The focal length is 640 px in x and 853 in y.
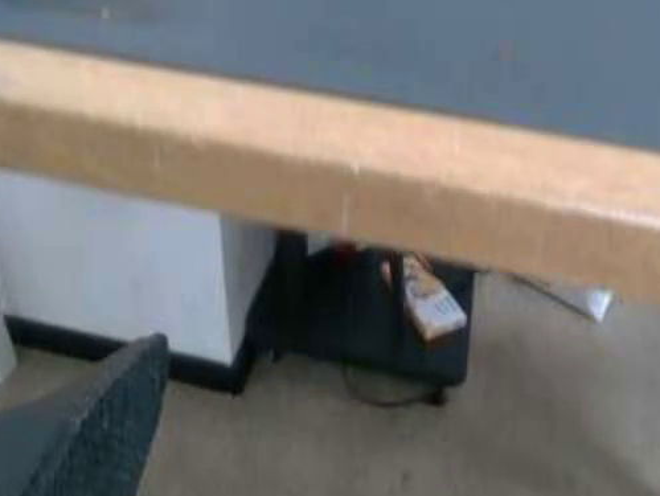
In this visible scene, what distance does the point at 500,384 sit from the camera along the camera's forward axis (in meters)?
1.226

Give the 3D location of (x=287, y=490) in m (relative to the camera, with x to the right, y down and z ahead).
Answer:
(-0.069, 0.302, 1.048)

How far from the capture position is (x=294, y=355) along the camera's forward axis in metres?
1.271

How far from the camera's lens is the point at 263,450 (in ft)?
3.627

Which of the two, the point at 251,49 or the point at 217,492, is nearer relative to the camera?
the point at 251,49

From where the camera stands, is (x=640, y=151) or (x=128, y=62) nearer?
(x=640, y=151)

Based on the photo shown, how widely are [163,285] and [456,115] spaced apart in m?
0.964

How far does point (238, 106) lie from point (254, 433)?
945mm

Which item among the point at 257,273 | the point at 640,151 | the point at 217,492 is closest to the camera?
the point at 640,151

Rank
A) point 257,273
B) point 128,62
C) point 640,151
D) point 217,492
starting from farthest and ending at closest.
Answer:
point 257,273 > point 217,492 > point 128,62 > point 640,151

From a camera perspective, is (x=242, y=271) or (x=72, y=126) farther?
(x=242, y=271)

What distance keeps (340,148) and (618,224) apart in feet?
0.287

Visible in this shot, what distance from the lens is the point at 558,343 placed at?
1316 mm

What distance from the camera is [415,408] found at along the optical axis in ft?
3.876

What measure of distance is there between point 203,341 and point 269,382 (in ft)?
0.456

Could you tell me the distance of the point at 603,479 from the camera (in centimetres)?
107.0

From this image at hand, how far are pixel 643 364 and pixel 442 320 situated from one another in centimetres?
45.0

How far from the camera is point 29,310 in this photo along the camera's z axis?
4.048 ft

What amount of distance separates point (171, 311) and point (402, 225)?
39.49 inches

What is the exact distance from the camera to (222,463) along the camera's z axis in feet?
3.549

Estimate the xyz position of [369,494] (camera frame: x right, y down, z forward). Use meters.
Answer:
(0.067, 0.308, 1.046)

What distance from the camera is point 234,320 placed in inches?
46.08

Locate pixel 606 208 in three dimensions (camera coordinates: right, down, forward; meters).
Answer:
(0.082, -0.009, 0.187)
